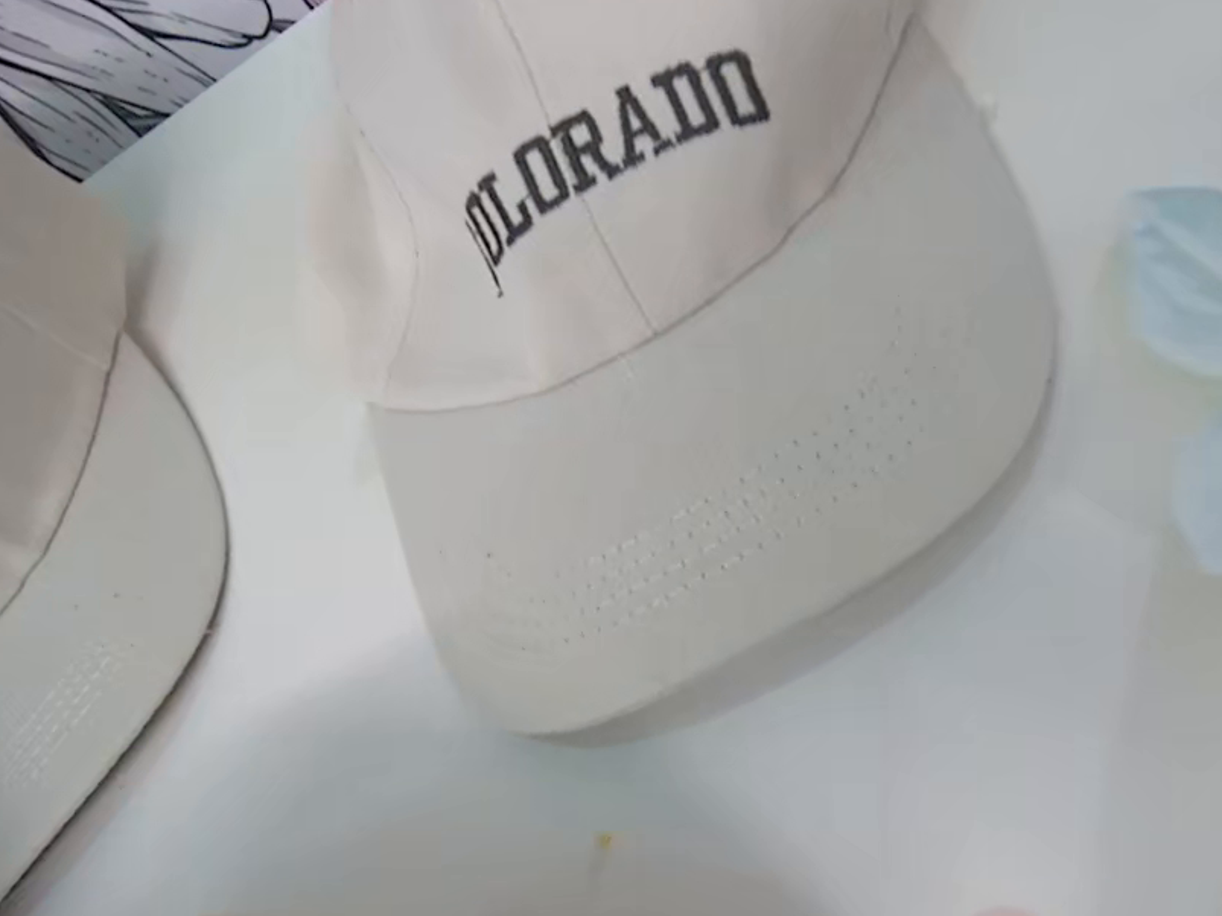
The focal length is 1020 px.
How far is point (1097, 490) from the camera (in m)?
0.212
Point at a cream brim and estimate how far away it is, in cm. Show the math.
Position in the image: (635, 516)
Endpoints: (434, 634), (1025, 207)
Size in pixels = √((1025 - 434)² + (634 - 207)²) = 729 px
Physical size ≈ 17.5 cm
Depth = focal length · physical size / size in pixels = 1020 · 17.5 / 729 = 24.5 cm
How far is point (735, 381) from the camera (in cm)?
23.6
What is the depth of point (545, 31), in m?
0.221
